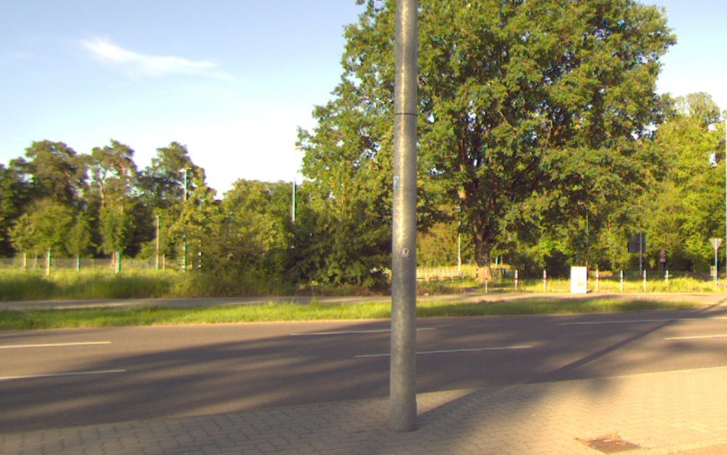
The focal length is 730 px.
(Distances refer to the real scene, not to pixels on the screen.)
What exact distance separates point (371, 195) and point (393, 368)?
71.8ft

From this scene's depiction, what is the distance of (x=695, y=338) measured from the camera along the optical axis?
1162 centimetres

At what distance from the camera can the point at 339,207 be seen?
91.7ft

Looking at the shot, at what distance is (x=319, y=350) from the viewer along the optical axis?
10.5 meters

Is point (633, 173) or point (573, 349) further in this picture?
point (633, 173)

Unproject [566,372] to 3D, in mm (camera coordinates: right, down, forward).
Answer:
(2354, 1623, 8247)

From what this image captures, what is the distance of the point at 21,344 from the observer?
11.5m

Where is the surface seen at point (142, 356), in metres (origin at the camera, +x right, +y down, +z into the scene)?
(-2.87, 1.64, 10.20)

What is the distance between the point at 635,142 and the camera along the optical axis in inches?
1480

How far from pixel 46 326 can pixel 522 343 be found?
931 centimetres

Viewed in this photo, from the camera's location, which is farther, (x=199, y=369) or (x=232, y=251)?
(x=232, y=251)

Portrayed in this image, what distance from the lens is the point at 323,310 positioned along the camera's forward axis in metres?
17.7

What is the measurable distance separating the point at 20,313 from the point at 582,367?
38.6 feet

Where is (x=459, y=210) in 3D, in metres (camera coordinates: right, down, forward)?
(5.65, -0.96, 42.56)

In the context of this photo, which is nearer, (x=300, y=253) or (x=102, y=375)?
(x=102, y=375)

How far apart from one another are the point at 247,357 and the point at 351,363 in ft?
5.16

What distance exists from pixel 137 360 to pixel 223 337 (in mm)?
2707

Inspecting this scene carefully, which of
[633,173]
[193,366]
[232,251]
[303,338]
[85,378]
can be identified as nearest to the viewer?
[85,378]

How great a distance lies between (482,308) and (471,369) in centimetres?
1084

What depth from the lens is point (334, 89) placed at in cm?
4597

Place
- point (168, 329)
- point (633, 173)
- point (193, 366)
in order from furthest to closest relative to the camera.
point (633, 173) → point (168, 329) → point (193, 366)

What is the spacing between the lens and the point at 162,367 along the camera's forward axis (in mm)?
8951

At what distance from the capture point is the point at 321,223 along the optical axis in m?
27.2
